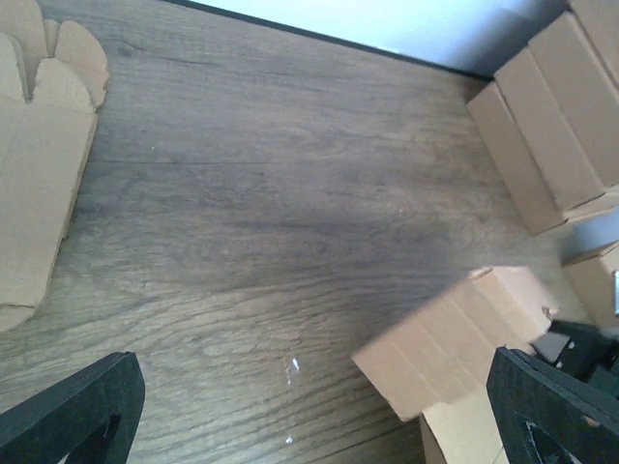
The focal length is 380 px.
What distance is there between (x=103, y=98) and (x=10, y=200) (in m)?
0.138

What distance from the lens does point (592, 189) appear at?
536mm

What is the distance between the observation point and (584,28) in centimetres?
54.1

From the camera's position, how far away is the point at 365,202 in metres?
0.478

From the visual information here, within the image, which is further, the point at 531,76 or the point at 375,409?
the point at 531,76

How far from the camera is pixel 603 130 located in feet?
1.708

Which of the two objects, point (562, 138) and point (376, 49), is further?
point (376, 49)

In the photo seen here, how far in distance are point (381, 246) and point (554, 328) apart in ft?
0.640

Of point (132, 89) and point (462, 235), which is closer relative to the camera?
point (132, 89)

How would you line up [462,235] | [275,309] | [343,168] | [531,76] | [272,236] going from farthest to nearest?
[531,76]
[462,235]
[343,168]
[272,236]
[275,309]

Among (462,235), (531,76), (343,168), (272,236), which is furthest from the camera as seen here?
(531,76)

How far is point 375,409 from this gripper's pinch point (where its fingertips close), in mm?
318

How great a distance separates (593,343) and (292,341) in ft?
0.863

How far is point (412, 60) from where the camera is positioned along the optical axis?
0.686 meters

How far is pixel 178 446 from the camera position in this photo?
28.6 centimetres

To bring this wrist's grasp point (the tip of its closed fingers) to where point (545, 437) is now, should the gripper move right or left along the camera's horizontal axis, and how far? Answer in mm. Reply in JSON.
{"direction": "right", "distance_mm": 48}

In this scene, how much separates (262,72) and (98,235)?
29.1 centimetres

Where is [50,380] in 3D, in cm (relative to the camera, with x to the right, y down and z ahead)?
(-18.7, 10.3, 26.7)

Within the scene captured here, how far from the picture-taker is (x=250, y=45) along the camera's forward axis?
493 mm

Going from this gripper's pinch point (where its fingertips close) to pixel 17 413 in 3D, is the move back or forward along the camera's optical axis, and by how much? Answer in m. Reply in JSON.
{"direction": "back", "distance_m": 0.031}

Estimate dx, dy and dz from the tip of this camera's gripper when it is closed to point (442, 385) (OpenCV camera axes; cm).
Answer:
(7.2, 4.9, 11.6)

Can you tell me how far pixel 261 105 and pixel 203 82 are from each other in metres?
0.071

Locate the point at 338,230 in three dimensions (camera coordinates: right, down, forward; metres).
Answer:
(0.028, -0.006, 0.440)

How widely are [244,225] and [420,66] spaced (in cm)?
48.3

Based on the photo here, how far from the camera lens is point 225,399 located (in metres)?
0.315

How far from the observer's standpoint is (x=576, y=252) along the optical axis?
67.3 centimetres

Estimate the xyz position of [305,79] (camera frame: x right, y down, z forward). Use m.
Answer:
(-0.011, -0.212, 0.516)
